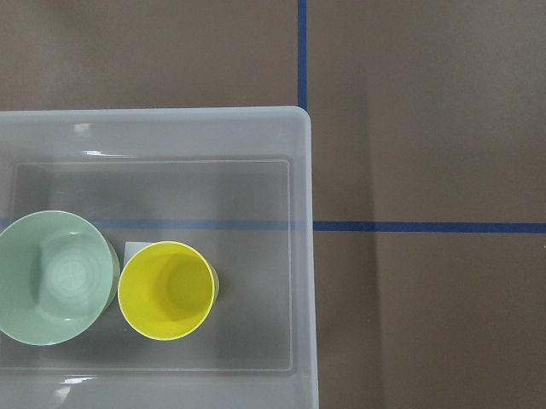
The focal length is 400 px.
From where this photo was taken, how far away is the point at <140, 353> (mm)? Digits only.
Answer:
388
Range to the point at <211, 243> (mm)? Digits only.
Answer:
403
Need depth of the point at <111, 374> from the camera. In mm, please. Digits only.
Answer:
385
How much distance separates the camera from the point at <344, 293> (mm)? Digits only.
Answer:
391
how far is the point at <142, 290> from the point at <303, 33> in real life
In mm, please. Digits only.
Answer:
316
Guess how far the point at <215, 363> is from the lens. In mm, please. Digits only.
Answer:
384
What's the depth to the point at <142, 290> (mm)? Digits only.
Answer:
353
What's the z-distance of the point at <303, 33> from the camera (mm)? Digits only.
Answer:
436
